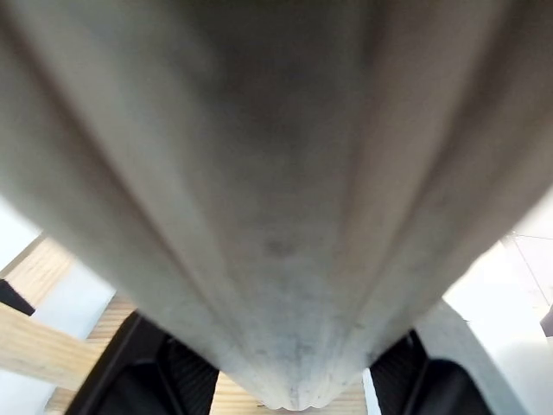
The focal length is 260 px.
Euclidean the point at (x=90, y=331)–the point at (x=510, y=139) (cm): 32.9
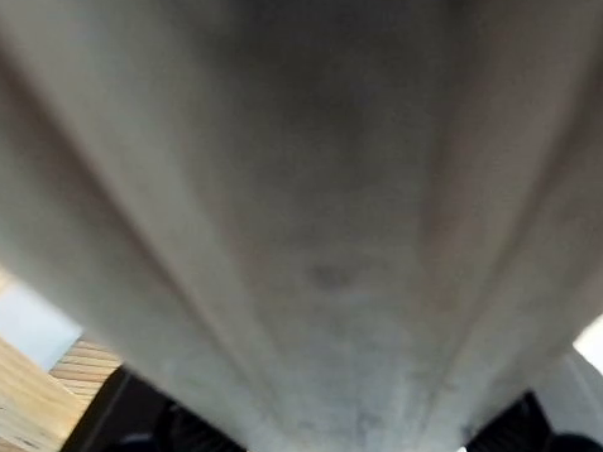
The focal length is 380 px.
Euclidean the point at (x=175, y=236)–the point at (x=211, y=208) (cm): 0.9
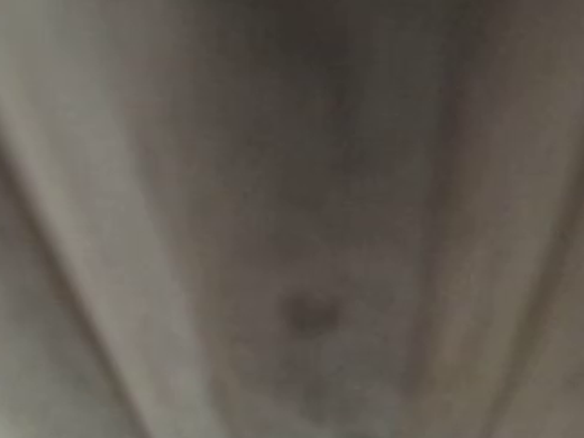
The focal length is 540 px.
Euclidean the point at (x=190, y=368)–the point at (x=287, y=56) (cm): 2.5
